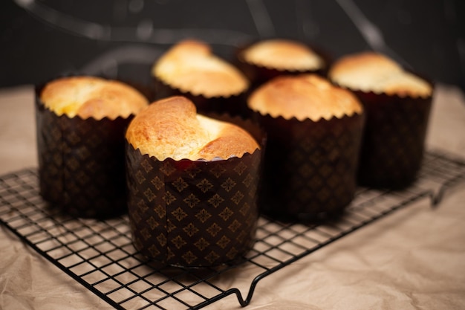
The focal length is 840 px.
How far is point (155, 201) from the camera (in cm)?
44.9
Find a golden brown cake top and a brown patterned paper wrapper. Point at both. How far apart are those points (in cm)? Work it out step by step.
Golden brown cake top: at (186, 133), depth ≈ 46.0 cm
Brown patterned paper wrapper: at (193, 208), depth ≈ 44.5 cm
Gap in the image plane ≈ 4.0 cm
Depth gap = 46.0 - 44.5 = 1.5 cm
Distance = √(gap in the image plane² + depth gap²) = √(4.0² + 1.5²) = 4.3 cm
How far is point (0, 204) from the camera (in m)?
0.533
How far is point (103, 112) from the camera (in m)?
0.500
